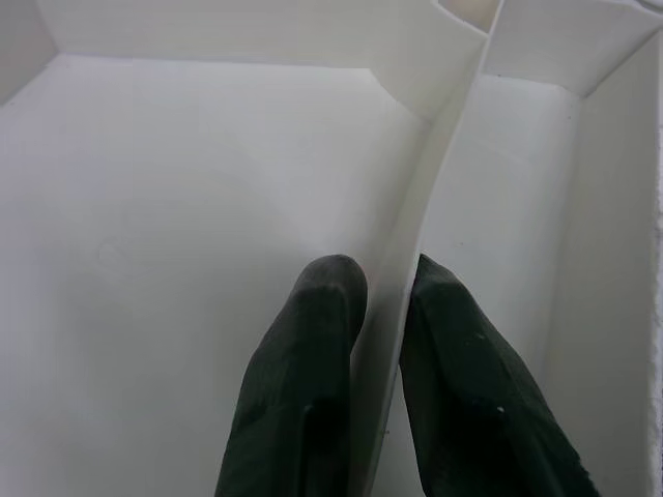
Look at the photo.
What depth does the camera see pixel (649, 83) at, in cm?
Around 13.1cm
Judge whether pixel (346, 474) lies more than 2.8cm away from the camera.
Yes
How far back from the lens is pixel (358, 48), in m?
Around 0.150m
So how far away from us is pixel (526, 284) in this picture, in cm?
Around 12.5cm
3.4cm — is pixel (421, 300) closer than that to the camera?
No
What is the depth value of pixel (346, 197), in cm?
Around 13.4cm
